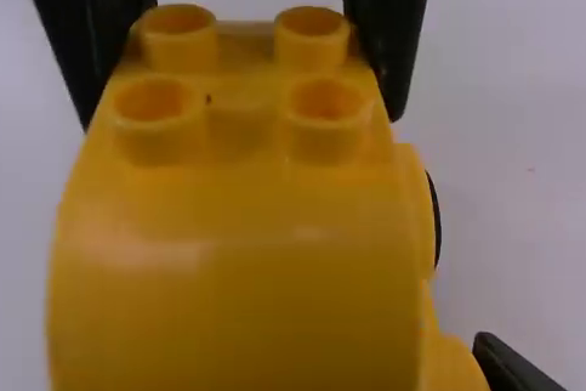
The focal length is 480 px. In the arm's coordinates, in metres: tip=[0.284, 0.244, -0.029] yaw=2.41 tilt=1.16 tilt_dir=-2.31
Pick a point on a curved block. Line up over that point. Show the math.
Curved block: pixel (234, 316)
Spot straight below the gripper: (317, 362)
Error right in the picture ≈ -0.009 m
Error up in the picture ≈ -0.016 m (measured in the arm's xy plane; from this camera angle, the point appears above the landing spot)
Picture right, in the arm's axes = (cos(yaw), sin(yaw)) = (cos(2.41), sin(2.41)) = (-0.744, 0.668)
Picture up, in the arm's axes = (-sin(yaw), cos(yaw)) = (-0.668, -0.744)
Move = error right * picture right + error up * picture up = -0.009 * (-0.744, 0.668) + (-0.016) * (-0.668, -0.744) = (0.017, 0.006) m
New position = tip + move = (0.284, 0.244) + (0.017, 0.006) = (0.301, 0.250) m
Distance to move = sqrt(0.017^2 + 0.006^2) = 0.018 m
Lined up before moving (within 0.02 m)? 0.018 < 0.02, so yes
